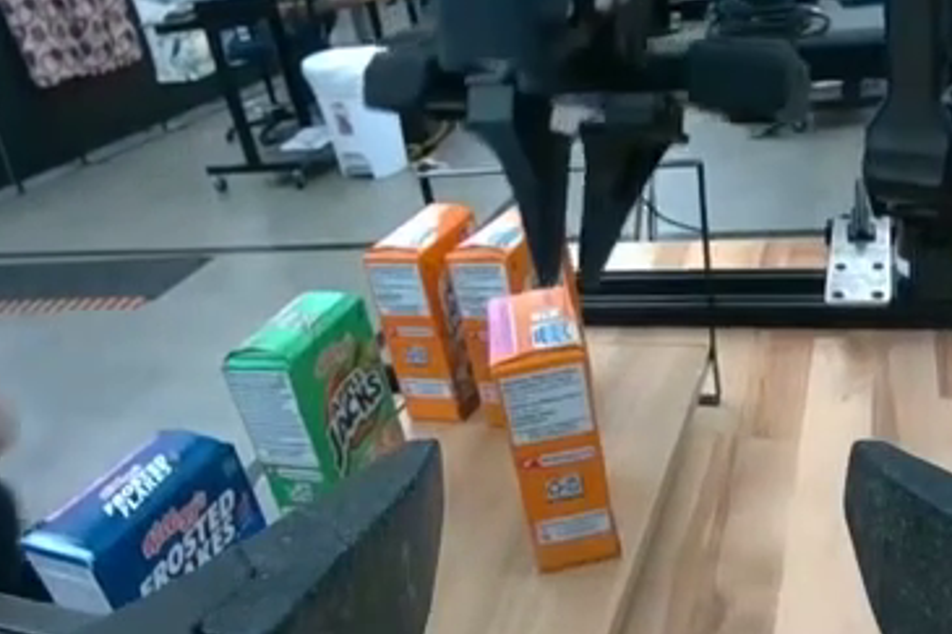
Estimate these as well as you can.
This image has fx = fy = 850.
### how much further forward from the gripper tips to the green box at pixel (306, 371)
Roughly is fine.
29cm

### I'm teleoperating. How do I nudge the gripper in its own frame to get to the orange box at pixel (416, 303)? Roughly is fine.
11cm to the left, 11cm down and 39cm forward

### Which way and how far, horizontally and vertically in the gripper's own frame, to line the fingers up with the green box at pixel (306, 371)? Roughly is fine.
14cm to the left and 11cm down

